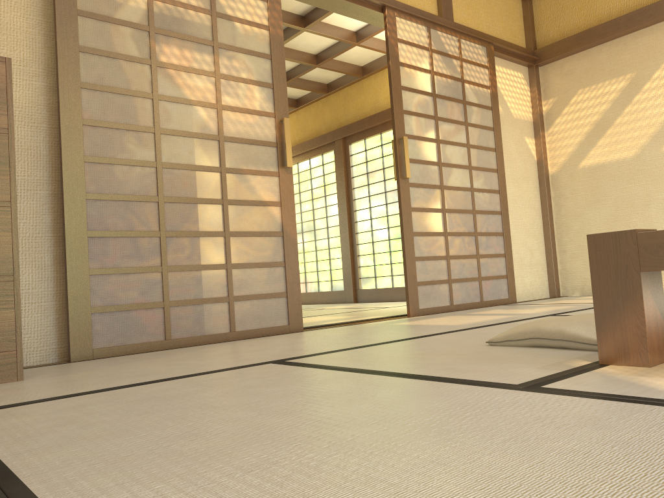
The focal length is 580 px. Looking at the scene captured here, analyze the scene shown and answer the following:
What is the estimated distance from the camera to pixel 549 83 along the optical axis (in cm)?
550

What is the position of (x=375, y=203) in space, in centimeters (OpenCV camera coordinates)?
(55, -58, 737)

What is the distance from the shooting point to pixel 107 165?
9.24ft

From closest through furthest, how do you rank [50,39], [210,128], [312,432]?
[312,432], [50,39], [210,128]

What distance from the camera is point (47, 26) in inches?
110

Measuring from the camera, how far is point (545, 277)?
540cm

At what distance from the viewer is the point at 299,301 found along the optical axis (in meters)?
3.45

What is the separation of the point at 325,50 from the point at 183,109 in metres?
4.06

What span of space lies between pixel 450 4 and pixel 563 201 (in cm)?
208

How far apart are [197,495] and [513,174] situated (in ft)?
16.2

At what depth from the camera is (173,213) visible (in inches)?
118

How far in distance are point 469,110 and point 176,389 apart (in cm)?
381

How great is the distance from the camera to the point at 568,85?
5.36 m

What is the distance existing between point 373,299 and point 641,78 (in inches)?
153

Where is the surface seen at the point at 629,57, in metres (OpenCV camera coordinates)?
(2.55, -1.64, 4.93)

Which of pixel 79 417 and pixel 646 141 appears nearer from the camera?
pixel 79 417

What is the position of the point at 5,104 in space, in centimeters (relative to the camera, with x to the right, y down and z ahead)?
(-120, -53, 211)

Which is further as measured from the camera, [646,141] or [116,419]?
[646,141]

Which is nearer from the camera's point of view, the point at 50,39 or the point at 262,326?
the point at 50,39

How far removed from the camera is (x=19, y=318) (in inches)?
81.7

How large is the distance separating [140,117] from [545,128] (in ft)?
13.2

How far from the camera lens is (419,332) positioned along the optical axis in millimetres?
2794

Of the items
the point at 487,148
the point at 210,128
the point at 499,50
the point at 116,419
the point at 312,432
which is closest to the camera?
the point at 312,432
